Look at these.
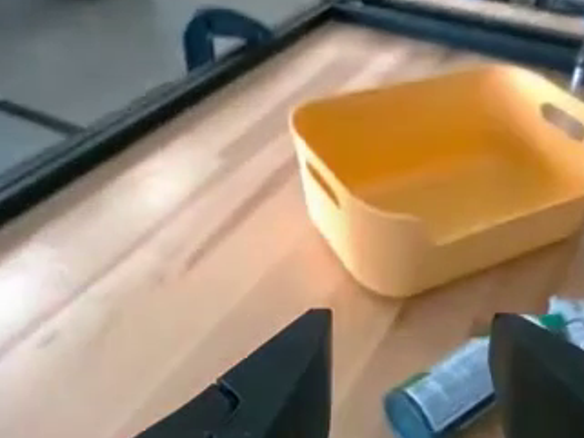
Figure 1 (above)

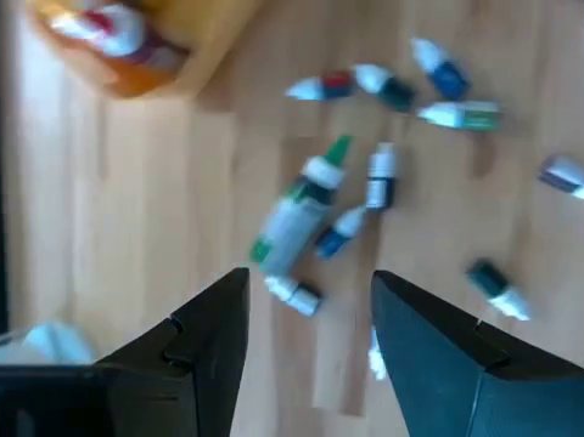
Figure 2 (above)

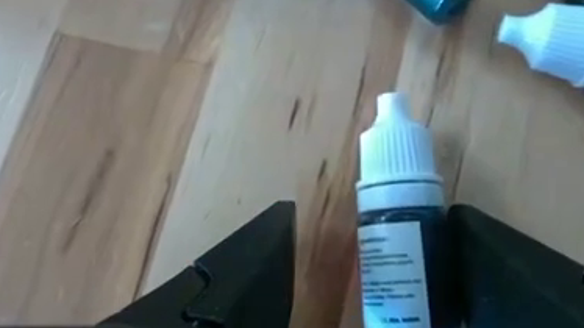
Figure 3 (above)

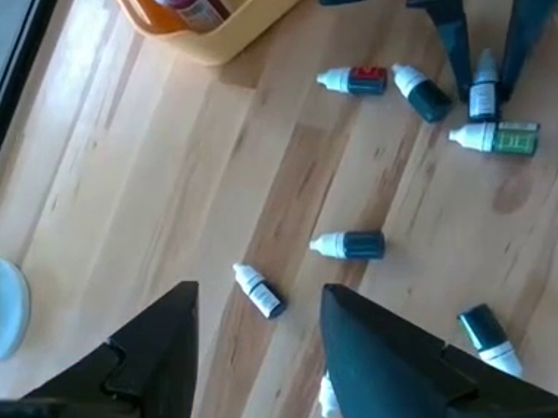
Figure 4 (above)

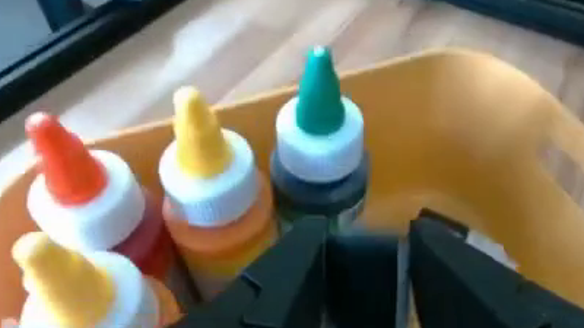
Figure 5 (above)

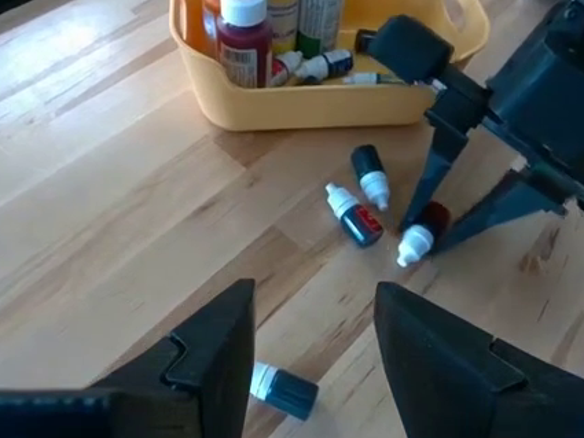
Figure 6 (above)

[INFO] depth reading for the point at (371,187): 12 inches
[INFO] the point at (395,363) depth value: 4 inches
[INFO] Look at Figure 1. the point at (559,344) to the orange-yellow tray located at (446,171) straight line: 16 inches
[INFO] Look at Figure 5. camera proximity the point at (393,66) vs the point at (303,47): The point at (393,66)
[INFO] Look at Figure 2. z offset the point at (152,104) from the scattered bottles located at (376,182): 3 inches
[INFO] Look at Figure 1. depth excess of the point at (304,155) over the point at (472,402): 4 inches
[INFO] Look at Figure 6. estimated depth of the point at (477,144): 14 inches
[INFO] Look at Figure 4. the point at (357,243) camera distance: 13 inches
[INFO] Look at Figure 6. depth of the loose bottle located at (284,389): 9 inches
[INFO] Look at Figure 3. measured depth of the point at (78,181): 5 inches
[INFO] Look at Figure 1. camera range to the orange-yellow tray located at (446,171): 19 inches
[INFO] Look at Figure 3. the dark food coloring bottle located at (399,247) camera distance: 4 inches
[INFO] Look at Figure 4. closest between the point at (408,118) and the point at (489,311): The point at (489,311)
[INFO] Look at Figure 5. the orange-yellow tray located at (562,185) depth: 7 inches
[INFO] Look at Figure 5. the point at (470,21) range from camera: 14 inches
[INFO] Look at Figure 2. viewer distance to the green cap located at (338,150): 12 inches
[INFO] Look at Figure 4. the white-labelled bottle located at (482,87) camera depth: 12 inches
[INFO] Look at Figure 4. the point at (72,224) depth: 17 inches
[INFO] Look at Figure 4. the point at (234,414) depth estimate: 13 inches
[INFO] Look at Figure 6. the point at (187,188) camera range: 12 inches
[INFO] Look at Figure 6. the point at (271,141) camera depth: 13 inches
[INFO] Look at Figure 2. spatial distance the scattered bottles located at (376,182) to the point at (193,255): 7 inches
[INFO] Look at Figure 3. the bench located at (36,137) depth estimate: 5 inches
